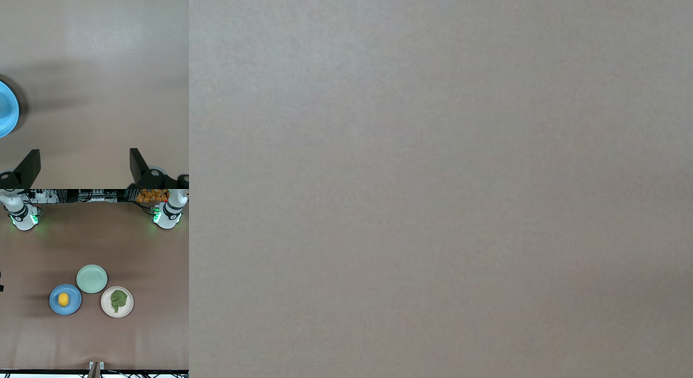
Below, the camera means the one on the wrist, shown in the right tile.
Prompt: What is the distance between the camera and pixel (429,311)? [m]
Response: 0.64 metres

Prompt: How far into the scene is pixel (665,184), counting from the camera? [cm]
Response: 61 centimetres

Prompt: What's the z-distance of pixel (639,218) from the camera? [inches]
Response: 24 inches

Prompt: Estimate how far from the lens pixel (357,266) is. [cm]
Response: 64 centimetres

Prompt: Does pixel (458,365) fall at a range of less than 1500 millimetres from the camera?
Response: yes

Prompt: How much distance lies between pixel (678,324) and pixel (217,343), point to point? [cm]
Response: 41 centimetres

